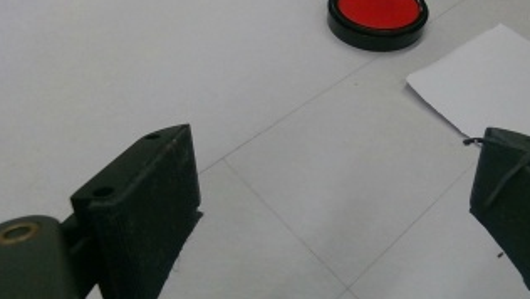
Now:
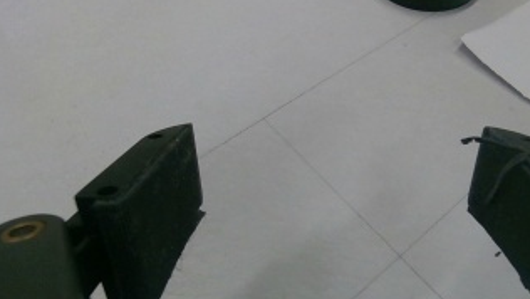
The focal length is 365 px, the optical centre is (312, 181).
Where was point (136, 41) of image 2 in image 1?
[99, 82]
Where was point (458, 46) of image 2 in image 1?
[404, 85]
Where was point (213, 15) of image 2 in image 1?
[175, 56]
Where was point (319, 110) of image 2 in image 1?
[275, 149]
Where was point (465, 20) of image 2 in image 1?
[410, 61]
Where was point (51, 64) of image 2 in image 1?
[12, 107]
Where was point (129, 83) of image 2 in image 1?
[92, 125]
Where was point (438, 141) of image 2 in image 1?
[385, 177]
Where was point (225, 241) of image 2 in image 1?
[185, 280]
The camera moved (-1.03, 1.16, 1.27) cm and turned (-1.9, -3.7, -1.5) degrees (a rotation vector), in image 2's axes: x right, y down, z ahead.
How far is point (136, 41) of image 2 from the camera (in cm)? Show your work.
In image 1: (99, 82)
Lens distortion: small
Corrected for the turn = (99, 82) rotated by (1.9, 3.7, 1.5) degrees = (130, 67)
Shift in y = 67 - 41 = 26 px
Pixels from centre = 67 - 181 = -114 px
Depth = (focal length · move down - pixels from centre · move ahead) / shift = (365 · 1.16 - (-114) · 1.27) / 26 = (423.4 - (-144.78)) / 26 = 568.18 / 26 = 21.9 cm
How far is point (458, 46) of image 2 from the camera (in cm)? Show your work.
In image 1: (404, 85)
Lens distortion: small
Corrected for the turn = (404, 85) rotated by (1.9, 3.7, 1.5) degrees = (433, 73)
Shift in y = 73 - 46 = 27 px
Pixels from centre = 73 - 181 = -108 px
Depth = (focal length · move down - pixels from centre · move ahead) / shift = (365 · 1.16 - (-108) · 1.27) / 27 = (423.4 - (-137.16)) / 27 = 560.56 / 27 = 20.8 cm
